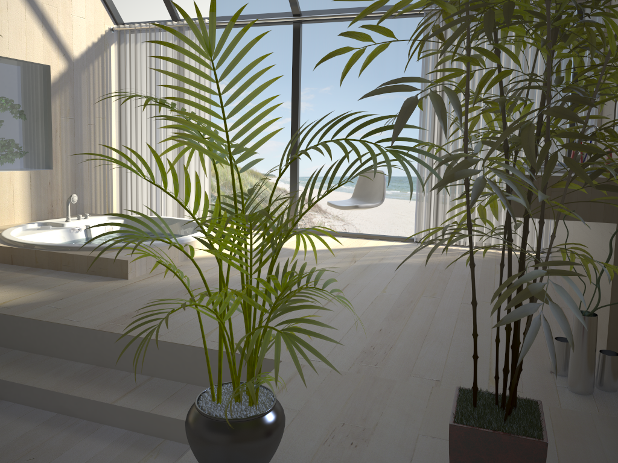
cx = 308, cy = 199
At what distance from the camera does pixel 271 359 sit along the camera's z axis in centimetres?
218

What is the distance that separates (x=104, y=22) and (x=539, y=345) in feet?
17.0

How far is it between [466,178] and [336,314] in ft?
5.85

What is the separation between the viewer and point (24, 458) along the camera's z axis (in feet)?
6.25

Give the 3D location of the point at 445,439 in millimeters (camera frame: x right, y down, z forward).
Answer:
(411, 722, 1608)

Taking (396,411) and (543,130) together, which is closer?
(543,130)

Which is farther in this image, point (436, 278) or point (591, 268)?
point (436, 278)

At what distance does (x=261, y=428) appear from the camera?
130 centimetres

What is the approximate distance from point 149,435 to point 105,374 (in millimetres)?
449

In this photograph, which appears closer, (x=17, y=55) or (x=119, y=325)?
(x=119, y=325)

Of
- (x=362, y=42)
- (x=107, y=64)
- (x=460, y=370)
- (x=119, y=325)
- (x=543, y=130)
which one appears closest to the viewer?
(x=543, y=130)

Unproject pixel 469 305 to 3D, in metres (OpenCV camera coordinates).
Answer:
(0.89, 0.60, 2.98)

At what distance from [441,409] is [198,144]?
1200mm

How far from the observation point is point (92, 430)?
6.90ft

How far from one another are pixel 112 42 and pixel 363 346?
474 cm

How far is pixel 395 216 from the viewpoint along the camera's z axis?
602 inches

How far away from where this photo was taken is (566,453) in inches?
60.8

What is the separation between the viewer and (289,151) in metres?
1.30

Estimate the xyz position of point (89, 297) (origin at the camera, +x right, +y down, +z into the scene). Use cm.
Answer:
(-122, 55, 297)

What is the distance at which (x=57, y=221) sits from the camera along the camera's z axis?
15.3 ft

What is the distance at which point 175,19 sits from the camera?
218 inches

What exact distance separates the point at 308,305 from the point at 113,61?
208 inches

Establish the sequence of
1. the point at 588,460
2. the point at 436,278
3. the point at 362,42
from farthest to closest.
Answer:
the point at 362,42 → the point at 436,278 → the point at 588,460
